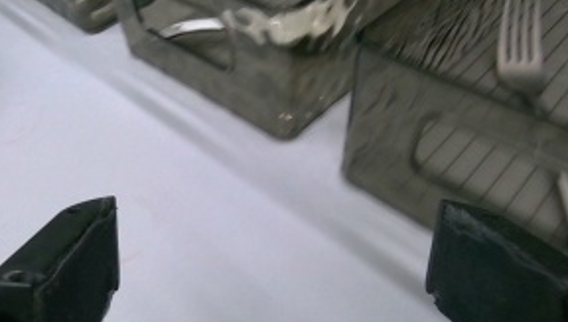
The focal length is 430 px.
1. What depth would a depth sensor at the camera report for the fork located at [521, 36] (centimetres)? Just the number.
29.5
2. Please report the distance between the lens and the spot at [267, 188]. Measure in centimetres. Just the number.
21.3
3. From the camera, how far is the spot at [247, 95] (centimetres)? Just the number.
23.2
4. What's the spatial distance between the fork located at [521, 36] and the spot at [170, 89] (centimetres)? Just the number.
22.4
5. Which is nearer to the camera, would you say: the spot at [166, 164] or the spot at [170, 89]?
spot at [166, 164]
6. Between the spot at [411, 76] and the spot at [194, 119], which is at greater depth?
spot at [194, 119]
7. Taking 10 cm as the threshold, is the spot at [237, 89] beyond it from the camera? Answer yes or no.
Yes.
